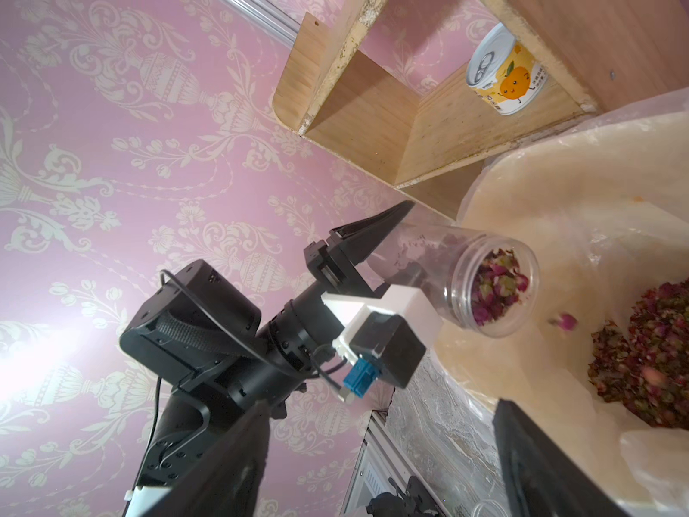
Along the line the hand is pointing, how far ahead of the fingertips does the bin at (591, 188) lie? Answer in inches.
Approximately 8.2 inches.
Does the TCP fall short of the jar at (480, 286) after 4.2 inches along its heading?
No
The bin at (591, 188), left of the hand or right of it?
Right, judging by the image.
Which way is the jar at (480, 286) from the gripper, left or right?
Right.
